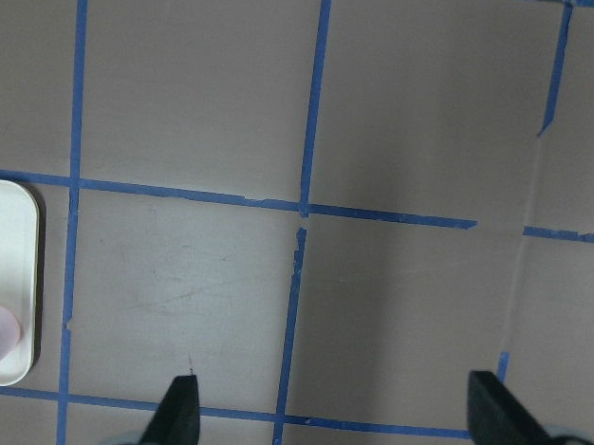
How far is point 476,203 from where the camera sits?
0.470 m

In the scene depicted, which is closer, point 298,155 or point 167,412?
point 167,412

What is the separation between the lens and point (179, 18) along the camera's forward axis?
1.448 feet

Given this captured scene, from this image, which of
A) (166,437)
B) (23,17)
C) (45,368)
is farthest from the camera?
(45,368)

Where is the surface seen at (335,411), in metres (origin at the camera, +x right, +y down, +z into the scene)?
(0.043, 0.214, 0.497)

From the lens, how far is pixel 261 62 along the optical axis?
44.8 centimetres

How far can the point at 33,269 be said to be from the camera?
1.523 ft

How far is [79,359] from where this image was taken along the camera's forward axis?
48.5 cm

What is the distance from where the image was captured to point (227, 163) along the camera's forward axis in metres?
0.461

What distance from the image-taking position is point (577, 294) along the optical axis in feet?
1.592

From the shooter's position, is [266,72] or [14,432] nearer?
[266,72]

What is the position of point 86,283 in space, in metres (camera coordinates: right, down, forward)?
(-0.227, 0.066, 0.474)

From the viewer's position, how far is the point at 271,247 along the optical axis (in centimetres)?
47.2

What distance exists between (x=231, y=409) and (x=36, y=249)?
0.895ft

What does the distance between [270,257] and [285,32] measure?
0.232 m

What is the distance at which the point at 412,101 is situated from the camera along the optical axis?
0.456 meters

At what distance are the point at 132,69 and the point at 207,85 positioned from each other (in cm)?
7.7

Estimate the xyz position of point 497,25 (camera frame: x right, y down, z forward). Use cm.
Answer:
(20.4, -20.1, 44.8)

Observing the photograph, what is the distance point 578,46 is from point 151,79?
0.439 m

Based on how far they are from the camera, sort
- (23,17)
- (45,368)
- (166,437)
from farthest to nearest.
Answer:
1. (45,368)
2. (23,17)
3. (166,437)

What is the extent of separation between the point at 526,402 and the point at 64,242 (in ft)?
1.779

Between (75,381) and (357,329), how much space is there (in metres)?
0.319
